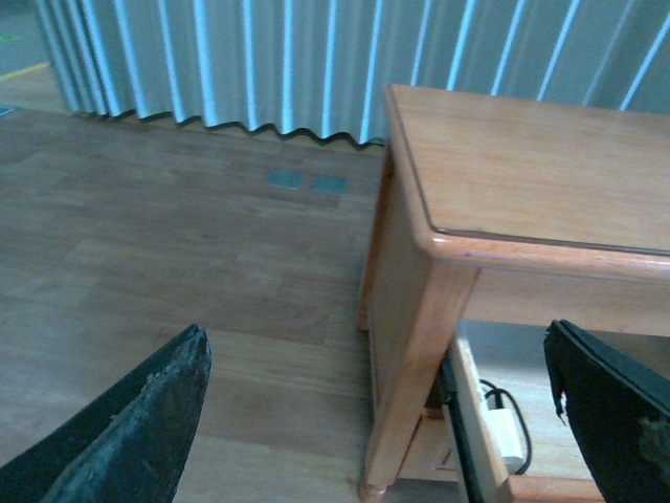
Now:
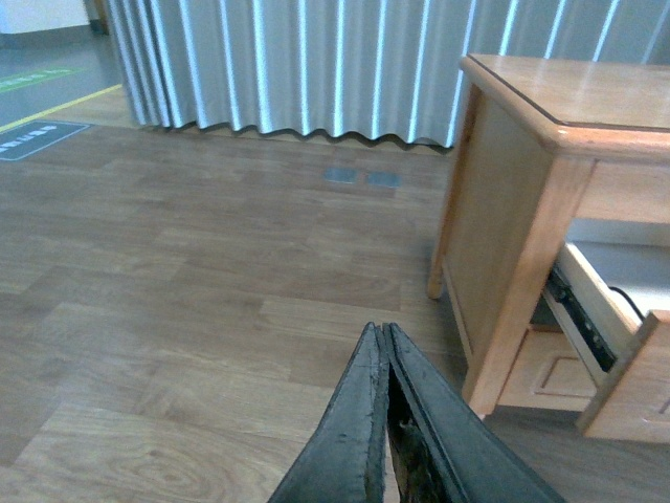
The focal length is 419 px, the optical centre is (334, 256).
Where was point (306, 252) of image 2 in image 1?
[233, 272]
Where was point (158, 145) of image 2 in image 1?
[91, 135]
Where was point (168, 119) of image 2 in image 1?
[103, 107]
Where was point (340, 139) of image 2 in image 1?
[290, 136]
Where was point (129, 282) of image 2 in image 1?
[29, 308]
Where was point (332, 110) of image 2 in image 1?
[280, 106]
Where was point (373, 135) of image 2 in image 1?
[323, 134]
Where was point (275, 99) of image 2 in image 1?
[220, 91]
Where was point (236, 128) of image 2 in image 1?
[178, 120]
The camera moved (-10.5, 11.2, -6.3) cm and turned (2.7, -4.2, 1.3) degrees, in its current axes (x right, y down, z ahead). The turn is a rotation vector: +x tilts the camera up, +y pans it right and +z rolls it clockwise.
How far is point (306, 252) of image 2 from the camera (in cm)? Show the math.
Match in image 1: (233, 272)
Lens distortion: small
With the camera's turn undone = (233, 272) rotated by (-2.7, 4.2, -1.3) degrees = (265, 293)
Parallax in x = 265 − 306 = -41 px
Pixels from centre = 265 − 334 = -69 px
Depth = (focal length × move right − pixels from centre × move ahead) ÷ parallax = (419 × (-10.5) − (-69) × (-6.3)) ÷ (-41) = (-4399.5 − 434.7) ÷ (-41) = -4834.2 ÷ (-41) = 117.9 cm
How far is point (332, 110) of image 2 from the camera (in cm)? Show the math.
Match in image 1: (280, 106)
Lens distortion: small
With the camera's turn undone = (280, 106) rotated by (-2.7, 4.2, -1.3) degrees = (308, 130)
Parallax in x = 308 − 332 = -24 px
Pixels from centre = 308 − 334 = -26 px
Depth = (focal length × move right − pixels from centre × move ahead) ÷ parallax = (419 × (-10.5) − (-26) × (-6.3)) ÷ (-24) = (-4399.5 − 163.8) ÷ (-24) = -4563.3 ÷ (-24) = 190.1 cm
